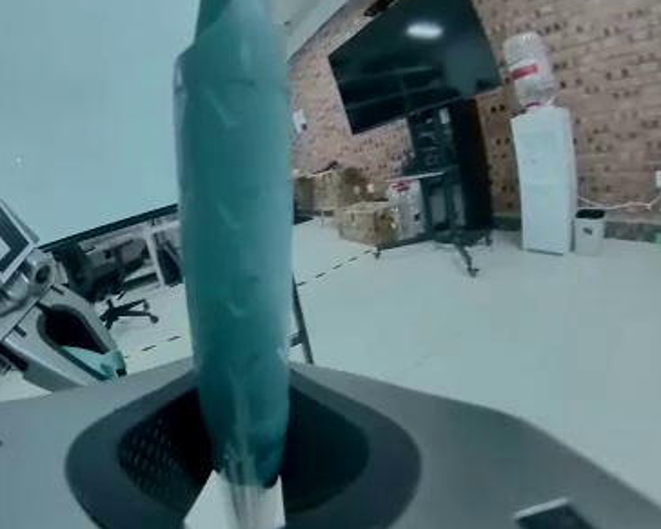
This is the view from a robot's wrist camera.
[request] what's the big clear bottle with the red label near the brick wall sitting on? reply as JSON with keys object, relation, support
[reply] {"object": "clear bottle with red label", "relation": "on", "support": "white water dispenser"}
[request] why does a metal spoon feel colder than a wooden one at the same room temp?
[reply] Metal conducts heat away from your hand faster than wood does.
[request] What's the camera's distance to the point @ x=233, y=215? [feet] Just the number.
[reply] 0.2
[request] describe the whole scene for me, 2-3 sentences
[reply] A tall teal object stands upright in the foreground, in front of a dark recess in a grey surface. Behind it is a room with a pale floor and a brick wall, with a large screen on a wheeled stand, cardboard boxes and a water dispenser. On the left there's a grey and white machine and an office chair, and the view is tilted.
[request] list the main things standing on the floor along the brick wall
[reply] screen on a wheeled stand, cardboard boxes, water dispenser, small bin
